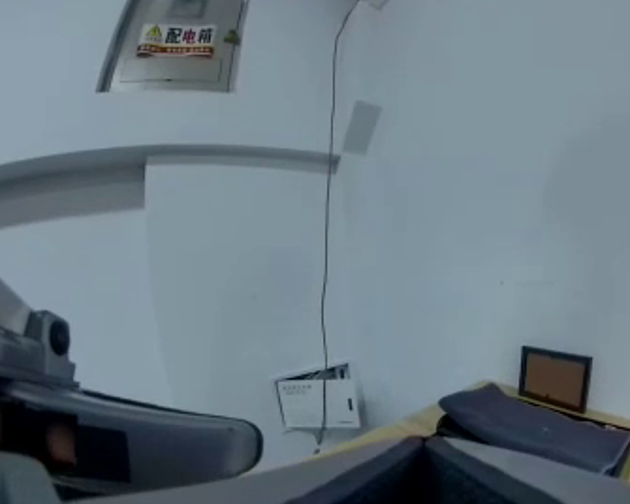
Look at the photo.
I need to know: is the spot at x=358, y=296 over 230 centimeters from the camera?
No

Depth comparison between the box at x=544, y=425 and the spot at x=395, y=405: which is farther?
The spot at x=395, y=405 sits farther back.

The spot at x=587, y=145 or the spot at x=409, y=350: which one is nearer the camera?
The spot at x=587, y=145 is in front.

